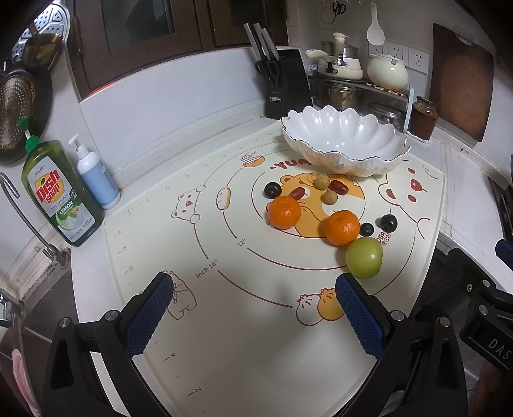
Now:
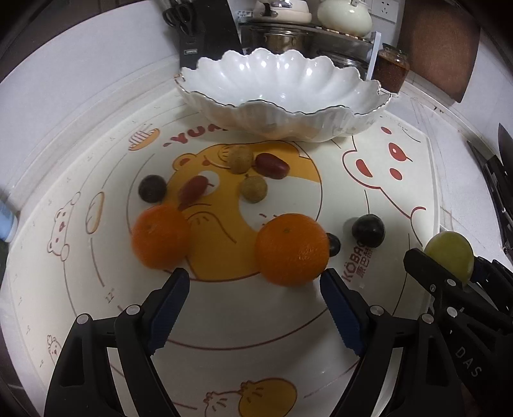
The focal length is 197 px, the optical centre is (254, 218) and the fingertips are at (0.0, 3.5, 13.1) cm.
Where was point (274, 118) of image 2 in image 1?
[343, 162]
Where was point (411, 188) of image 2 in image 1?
[421, 207]
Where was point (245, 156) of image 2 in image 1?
[326, 181]
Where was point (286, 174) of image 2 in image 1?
[346, 193]
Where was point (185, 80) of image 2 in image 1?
[285, 128]
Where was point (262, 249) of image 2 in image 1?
[329, 224]
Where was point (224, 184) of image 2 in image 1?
[313, 194]
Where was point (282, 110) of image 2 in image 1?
[347, 157]
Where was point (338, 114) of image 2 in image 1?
[374, 161]
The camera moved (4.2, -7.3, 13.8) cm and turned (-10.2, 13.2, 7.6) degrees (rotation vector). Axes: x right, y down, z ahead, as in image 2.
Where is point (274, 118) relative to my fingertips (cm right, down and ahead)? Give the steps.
Same point in image 1: (343, 162)
Lens distortion: too large to triangulate
Depth by eye ~ 14.2 cm
Right of the camera ~ 1.6 cm
Down from the camera ~ -7.9 cm
From the fingertips = (right, down, depth) - fingertips = (1.6, -7.9, 14.2) - (0.0, 3.5, 13.1) = (1.6, -11.4, 1.1) cm
Would the fingertips close on that exact spot? no
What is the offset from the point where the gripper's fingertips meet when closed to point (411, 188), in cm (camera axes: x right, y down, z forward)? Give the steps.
Same point in image 1: (421, 207)
Lens distortion: too large to triangulate
Depth by eye ~ 18.2 cm
Right of the camera ~ 19.2 cm
Down from the camera ~ -3.6 cm
From the fingertips = (right, down, depth) - fingertips = (19.2, -3.6, 18.2) - (0.0, 3.5, 13.1) = (19.2, -7.1, 5.1) cm
Would the fingertips close on that exact spot? no
